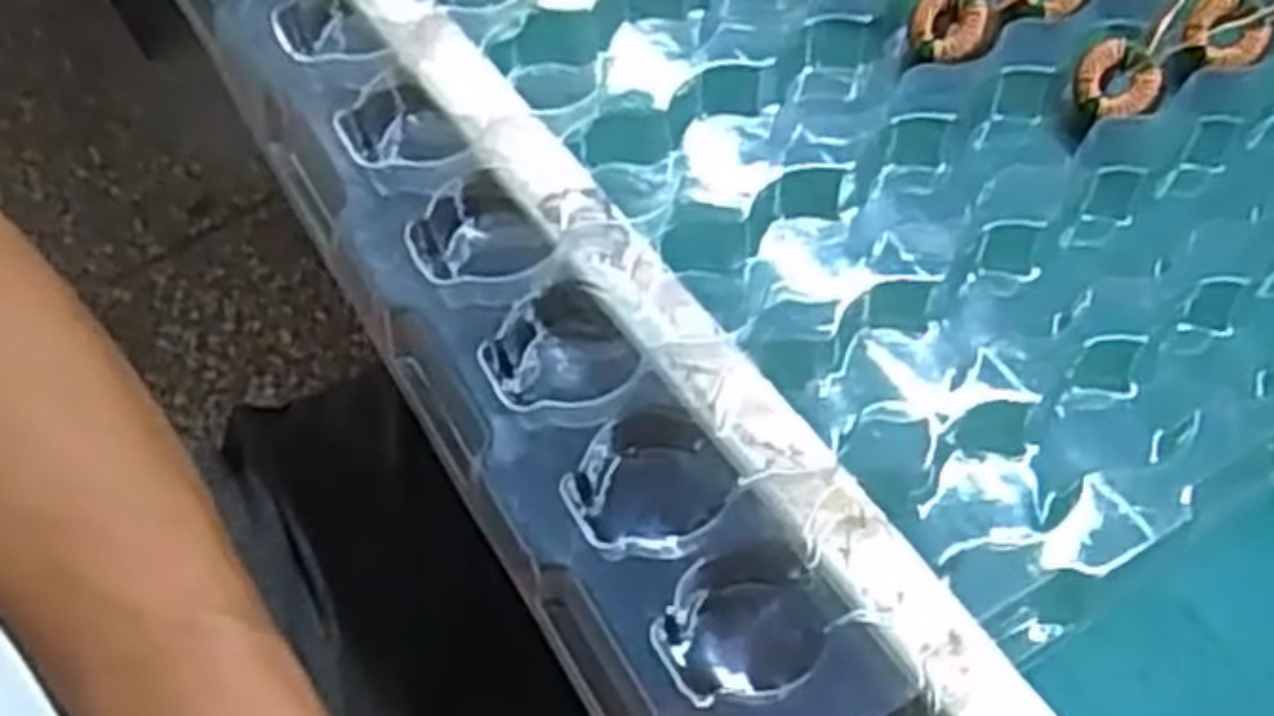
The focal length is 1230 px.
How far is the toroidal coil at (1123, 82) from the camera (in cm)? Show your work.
Endpoints: (1071, 82), (1165, 82)
True span ≈ 2.4 cm
Span in the image = 1165 − 1071 = 94 px
Depth = focal length × true span / span in the image = 1230 × 2.4 / 94 = 31.4 cm
